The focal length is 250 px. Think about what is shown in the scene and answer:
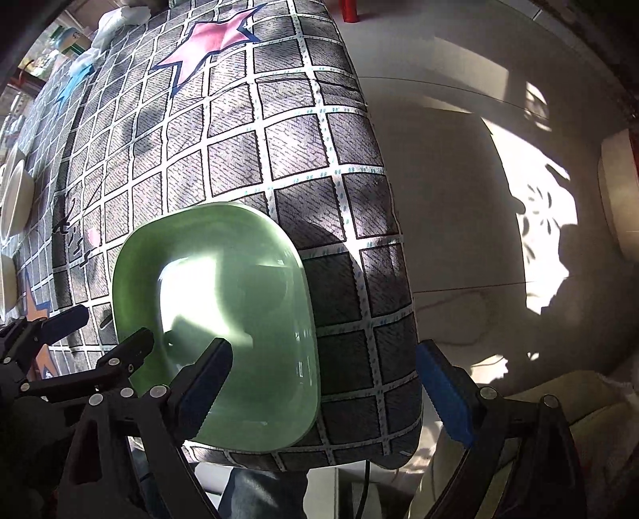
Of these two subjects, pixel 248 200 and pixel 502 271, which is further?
pixel 502 271

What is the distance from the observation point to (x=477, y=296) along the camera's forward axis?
615 mm

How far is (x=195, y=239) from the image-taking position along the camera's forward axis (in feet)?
0.404

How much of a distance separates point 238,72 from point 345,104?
78mm

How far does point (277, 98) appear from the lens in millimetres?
119

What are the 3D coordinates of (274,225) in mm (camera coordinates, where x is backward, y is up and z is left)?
(-108, 21, 22)

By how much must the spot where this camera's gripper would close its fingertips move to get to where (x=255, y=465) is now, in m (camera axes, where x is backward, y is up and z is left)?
(-0.007, -0.106, 0.051)

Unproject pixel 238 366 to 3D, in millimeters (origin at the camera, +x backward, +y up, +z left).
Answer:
(-129, -54, 48)

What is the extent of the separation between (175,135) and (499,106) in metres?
0.984

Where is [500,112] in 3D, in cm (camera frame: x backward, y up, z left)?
(-56.0, 56.2, -62.7)

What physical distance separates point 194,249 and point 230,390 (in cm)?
8.6

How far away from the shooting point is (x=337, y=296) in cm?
12.2

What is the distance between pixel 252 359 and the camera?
128 mm

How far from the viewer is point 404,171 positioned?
1.990ft

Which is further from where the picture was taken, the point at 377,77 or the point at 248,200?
the point at 377,77

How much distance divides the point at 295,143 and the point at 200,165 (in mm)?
60

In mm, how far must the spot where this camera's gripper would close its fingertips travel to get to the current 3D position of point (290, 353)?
19

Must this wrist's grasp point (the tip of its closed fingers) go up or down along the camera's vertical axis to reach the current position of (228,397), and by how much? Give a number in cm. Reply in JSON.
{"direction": "down", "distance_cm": 4.0}

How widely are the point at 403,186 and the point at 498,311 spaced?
0.475m

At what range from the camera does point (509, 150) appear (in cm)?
57.1

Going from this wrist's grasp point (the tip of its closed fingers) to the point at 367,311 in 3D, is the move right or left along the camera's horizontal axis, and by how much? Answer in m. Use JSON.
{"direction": "right", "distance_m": 0.022}

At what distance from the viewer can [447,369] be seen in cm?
8.0

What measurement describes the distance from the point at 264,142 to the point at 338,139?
0.041 meters

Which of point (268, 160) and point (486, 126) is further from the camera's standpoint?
point (486, 126)

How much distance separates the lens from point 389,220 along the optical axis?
12.6 cm
